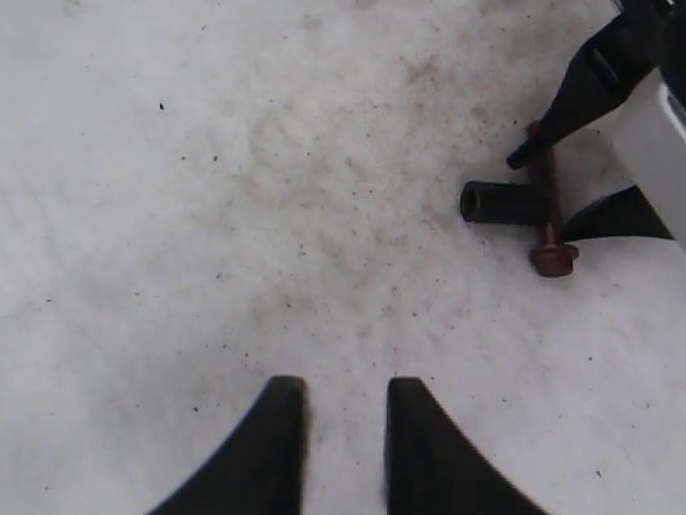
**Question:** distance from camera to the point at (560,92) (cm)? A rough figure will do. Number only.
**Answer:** 24

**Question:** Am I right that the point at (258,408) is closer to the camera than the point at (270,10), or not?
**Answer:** Yes

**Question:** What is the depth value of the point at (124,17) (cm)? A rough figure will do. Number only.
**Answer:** 26

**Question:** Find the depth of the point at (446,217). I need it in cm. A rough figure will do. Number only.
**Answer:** 28

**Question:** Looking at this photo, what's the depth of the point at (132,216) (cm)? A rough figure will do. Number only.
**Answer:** 24

